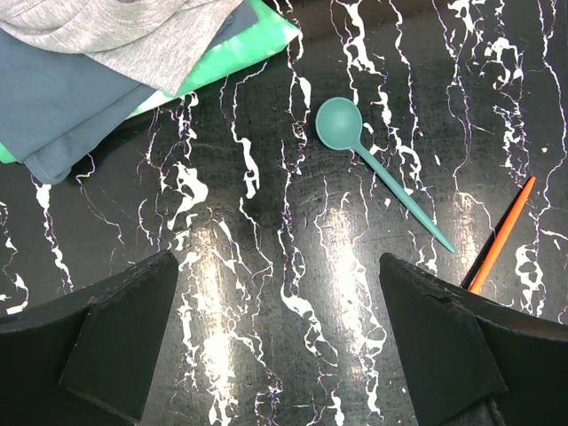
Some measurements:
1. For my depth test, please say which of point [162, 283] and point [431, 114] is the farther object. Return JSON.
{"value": "point [431, 114]"}
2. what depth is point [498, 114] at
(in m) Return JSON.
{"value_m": 0.312}
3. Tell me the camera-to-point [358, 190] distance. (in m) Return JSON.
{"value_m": 0.308}
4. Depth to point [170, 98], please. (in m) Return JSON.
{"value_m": 0.282}
